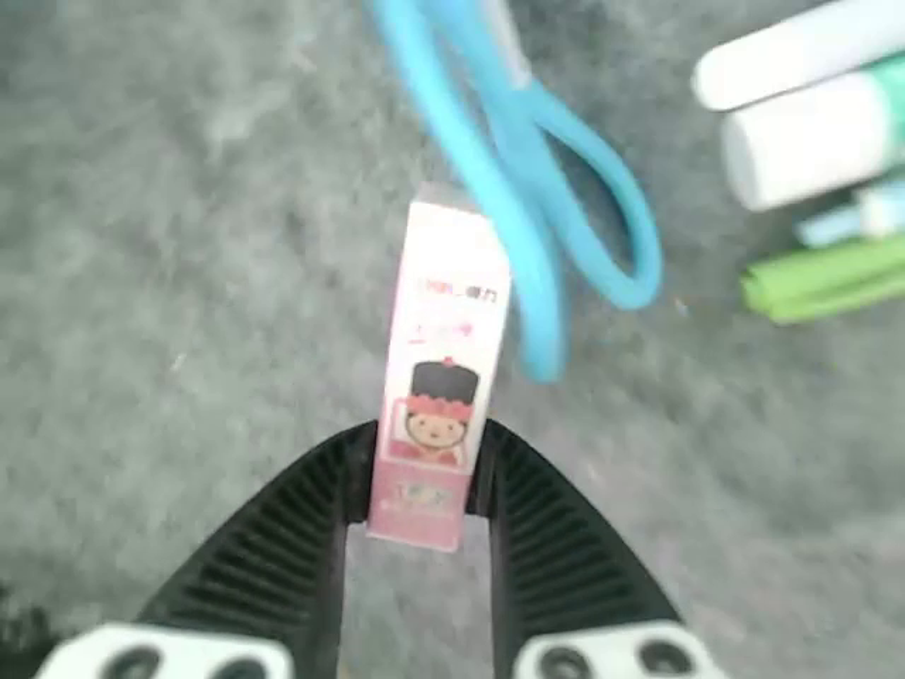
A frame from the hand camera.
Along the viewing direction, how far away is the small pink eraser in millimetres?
104
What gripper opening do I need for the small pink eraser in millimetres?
19
